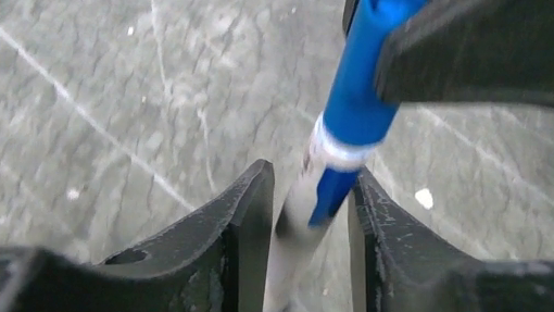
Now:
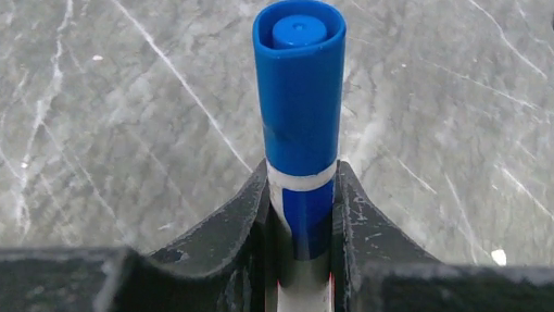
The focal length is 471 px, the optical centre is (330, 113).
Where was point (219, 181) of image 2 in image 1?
[72, 157]
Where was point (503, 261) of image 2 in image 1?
[429, 201]
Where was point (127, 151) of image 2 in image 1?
out of view
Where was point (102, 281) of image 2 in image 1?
on the gripper
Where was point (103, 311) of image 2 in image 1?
on the gripper
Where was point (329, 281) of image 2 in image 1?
moved
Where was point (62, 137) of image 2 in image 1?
out of view
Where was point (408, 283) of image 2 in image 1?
on the gripper
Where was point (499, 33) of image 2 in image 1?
out of view
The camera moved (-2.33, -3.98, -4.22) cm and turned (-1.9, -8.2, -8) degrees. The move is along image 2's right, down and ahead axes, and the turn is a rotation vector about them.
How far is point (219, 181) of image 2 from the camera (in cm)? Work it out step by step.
Match in image 1: (72, 157)
Lens distortion: small
Without the rotation = (72, 157) rotated by (1.9, 8.2, 8) degrees = (152, 110)
Parallax in y = 110 - 181 = -71 px
Pixels from centre = 110 - 113 = -3 px
Depth = (focal length · move down - pixels from centre · move ahead) / parallax = (471 · (-3.98) - (-3) · (-4.22)) / (-71) = (-1874.58 - 12.66) / (-71) = -1887.24 / (-71) = 26.6 cm
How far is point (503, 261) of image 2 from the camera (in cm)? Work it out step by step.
Match in image 1: (429, 201)
Lens distortion: small
Without the rotation = (429, 201) rotated by (1.9, 8.2, 8) degrees = (488, 206)
Parallax in y = 206 - 261 = -55 px
Pixels from centre = 206 - 113 = 93 px
Depth = (focal length · move down - pixels from centre · move ahead) / parallax = (471 · (-3.98) - 93 · (-4.22)) / (-55) = (-1874.58 - (-392.46)) / (-55) = -1482.12 / (-55) = 26.9 cm
